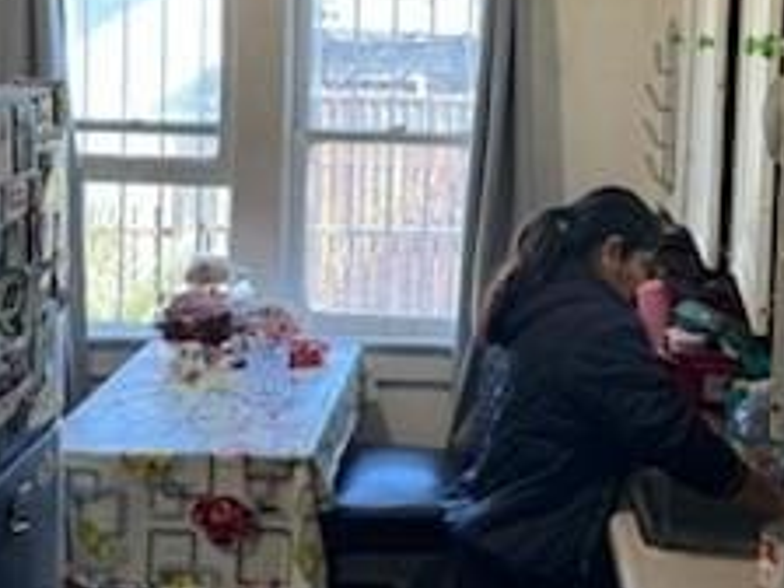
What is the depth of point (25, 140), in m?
1.828
